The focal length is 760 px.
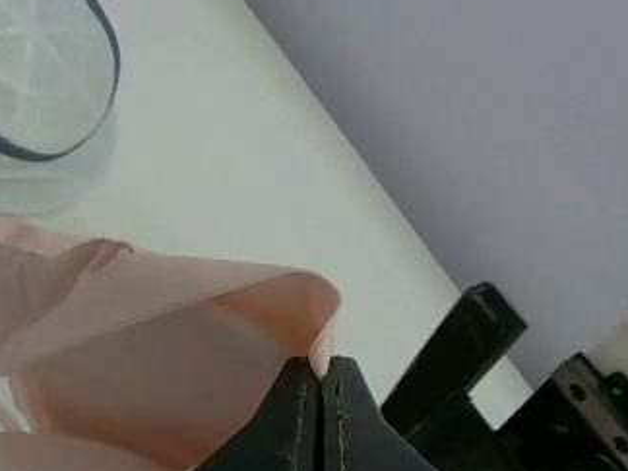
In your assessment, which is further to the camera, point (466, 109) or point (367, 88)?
point (367, 88)

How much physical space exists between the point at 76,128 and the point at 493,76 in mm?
454

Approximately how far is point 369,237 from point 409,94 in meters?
0.17

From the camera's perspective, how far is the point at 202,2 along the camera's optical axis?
0.84 metres

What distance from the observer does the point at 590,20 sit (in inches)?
28.72

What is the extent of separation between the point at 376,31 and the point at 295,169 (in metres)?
0.19

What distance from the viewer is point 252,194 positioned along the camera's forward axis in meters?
0.74

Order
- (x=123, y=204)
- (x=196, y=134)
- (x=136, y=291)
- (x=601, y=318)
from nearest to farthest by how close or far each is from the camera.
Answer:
(x=136, y=291) < (x=123, y=204) < (x=196, y=134) < (x=601, y=318)

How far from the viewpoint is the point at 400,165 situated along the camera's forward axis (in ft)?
2.96

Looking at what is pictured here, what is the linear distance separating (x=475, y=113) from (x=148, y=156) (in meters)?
0.36

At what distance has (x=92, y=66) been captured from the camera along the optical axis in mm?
550

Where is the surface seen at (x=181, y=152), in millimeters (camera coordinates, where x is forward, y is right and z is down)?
(714, -124, -77)

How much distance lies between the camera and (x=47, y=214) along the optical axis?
0.58 meters

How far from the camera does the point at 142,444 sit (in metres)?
0.18

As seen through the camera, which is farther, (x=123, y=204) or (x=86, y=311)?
(x=123, y=204)

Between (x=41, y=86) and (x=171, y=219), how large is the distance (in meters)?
0.19

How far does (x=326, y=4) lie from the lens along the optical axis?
0.88m

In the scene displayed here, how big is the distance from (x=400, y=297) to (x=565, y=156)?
22.5 centimetres

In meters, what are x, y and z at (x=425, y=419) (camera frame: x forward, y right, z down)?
(0.254, 0.038, 0.063)

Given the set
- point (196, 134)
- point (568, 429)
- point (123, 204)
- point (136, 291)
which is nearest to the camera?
point (136, 291)

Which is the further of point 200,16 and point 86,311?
point 200,16

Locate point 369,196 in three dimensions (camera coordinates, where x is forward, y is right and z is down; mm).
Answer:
(856, 62, -43)

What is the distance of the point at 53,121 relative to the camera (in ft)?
1.69
